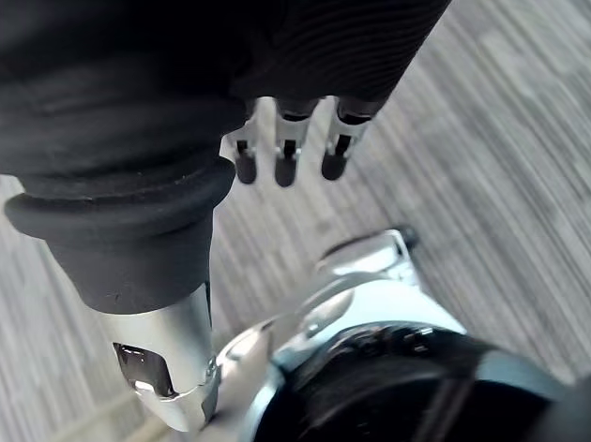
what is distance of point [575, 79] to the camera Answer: 52 cm.
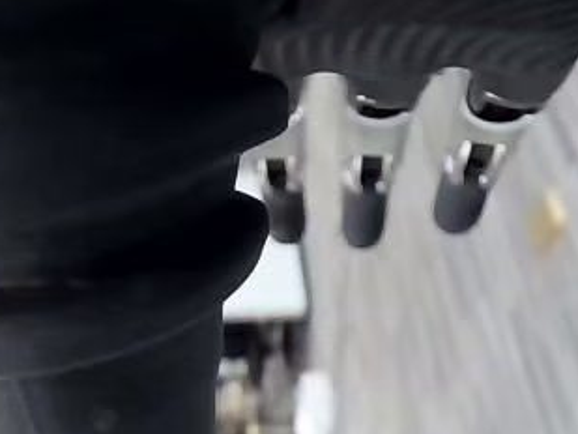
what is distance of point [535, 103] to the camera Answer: 12 cm.
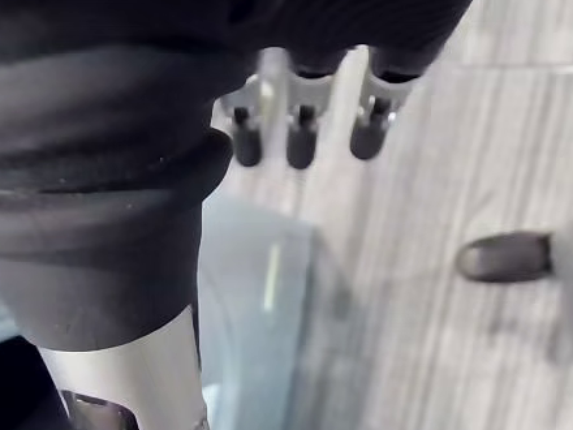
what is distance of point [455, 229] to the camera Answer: 61 cm.
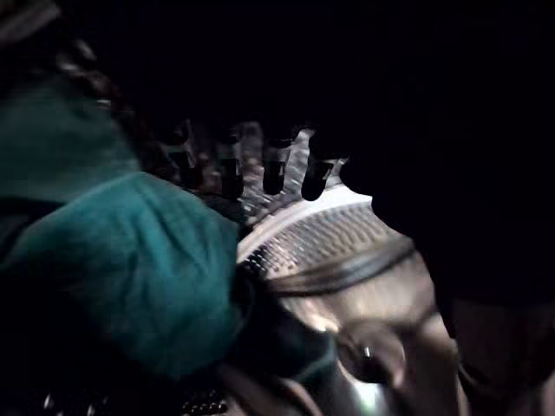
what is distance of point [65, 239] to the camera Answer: 11 cm.
